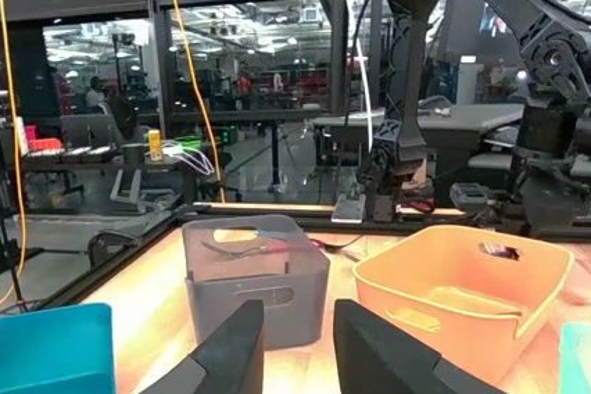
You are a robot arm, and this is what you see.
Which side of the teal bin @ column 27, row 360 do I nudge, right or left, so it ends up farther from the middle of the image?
right
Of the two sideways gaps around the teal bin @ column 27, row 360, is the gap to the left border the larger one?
no
